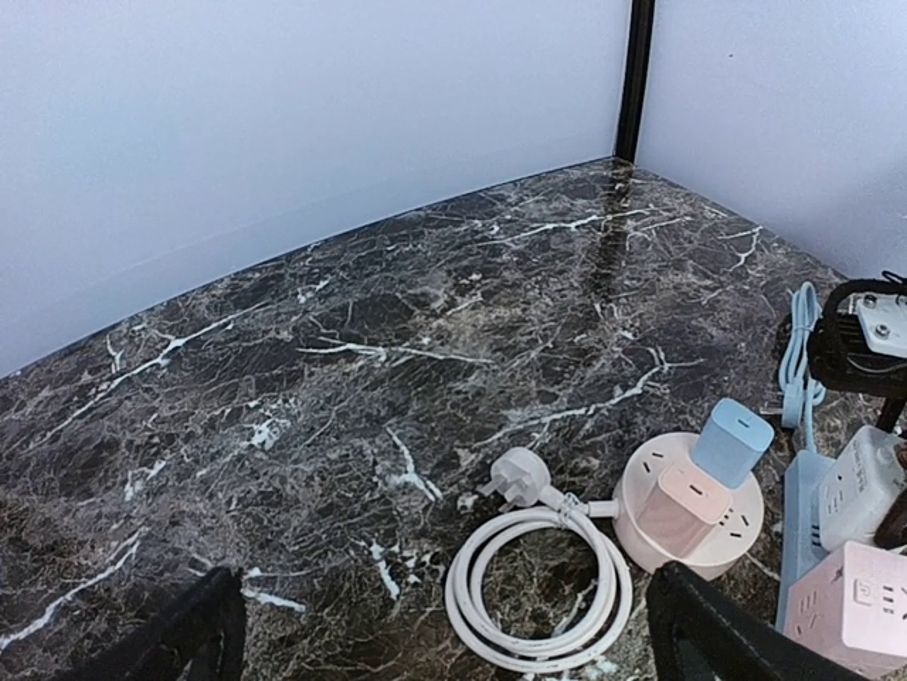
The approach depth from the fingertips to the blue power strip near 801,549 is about 9 cm.
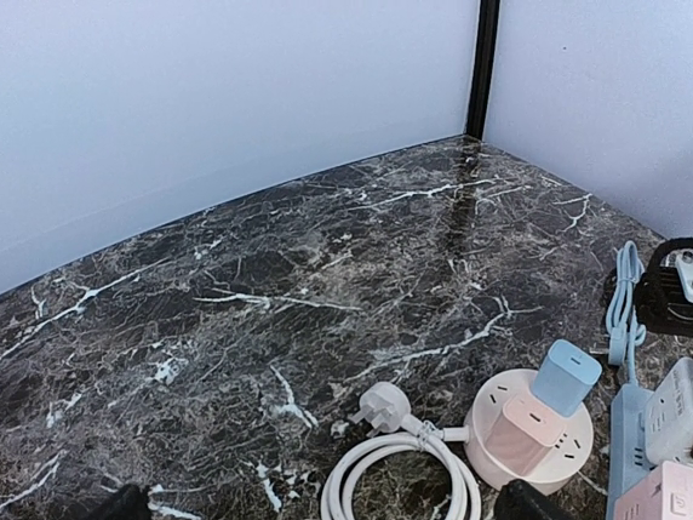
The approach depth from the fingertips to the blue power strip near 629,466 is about 10 cm.
